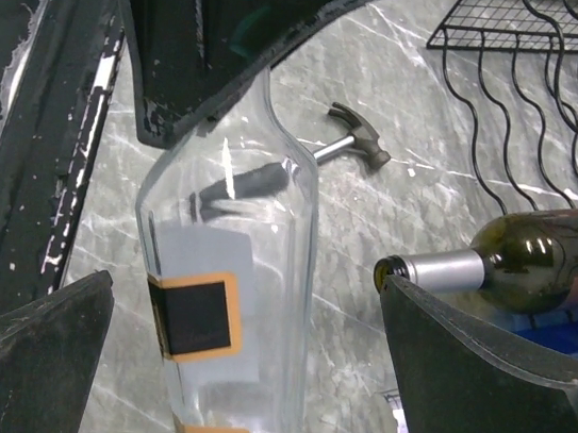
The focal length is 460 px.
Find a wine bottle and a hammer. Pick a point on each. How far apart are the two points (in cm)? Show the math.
Wine bottle: pixel (226, 210), depth ≈ 16.7 cm
Hammer: pixel (261, 182), depth ≈ 16.9 cm
Difference across the image ≈ 1.6 cm
Depth difference = 16.9 - 16.7 = 0.2 cm
Distance = sqrt(difference across the image^2 + depth difference^2) = sqrt(1.6^2 + 0.2^2) = 1.6 cm
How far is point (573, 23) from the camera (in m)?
0.500
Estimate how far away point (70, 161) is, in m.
0.336
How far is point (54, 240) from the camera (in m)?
0.317
